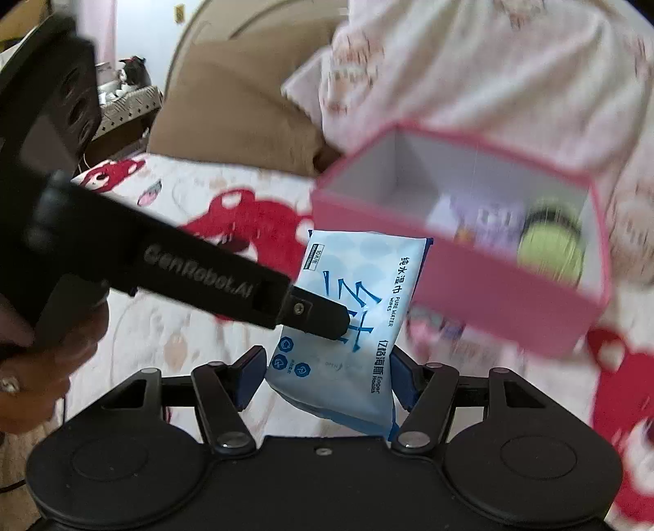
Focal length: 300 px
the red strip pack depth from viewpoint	not visible
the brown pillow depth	20.3 inches
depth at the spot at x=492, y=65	10.9 inches
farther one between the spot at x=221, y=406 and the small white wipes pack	the small white wipes pack
